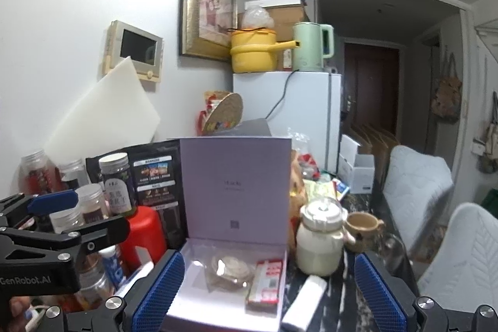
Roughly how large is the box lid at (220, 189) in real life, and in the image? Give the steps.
Physical size ≈ 22.0 cm
Endpoints: (183, 188), (289, 191)
Size in the image = √((289 - 183)² + (191 - 188)²) = 106 px
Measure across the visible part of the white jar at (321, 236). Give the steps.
Physical size ≈ 9.5 cm
Endpoints: (297, 233), (345, 239)
Size in the image = √((345 - 297)² + (239 - 233)²) = 48 px
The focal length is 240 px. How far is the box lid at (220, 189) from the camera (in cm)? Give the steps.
Distance from the camera = focal length · physical size / size in the image = 240 · 22.0 / 106 = 49.8 cm
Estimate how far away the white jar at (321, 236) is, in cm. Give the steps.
Distance from the camera = focal length · physical size / size in the image = 240 · 9.5 / 48 = 47.5 cm
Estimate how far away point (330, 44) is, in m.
0.968
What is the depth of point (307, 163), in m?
0.885
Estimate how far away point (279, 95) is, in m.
1.057
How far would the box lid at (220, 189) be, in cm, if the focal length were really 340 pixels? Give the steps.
Distance from the camera = focal length · physical size / size in the image = 340 · 22.0 / 106 = 70.6 cm
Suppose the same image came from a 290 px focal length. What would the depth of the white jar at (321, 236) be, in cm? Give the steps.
Distance from the camera = focal length · physical size / size in the image = 290 · 9.5 / 48 = 57.4 cm
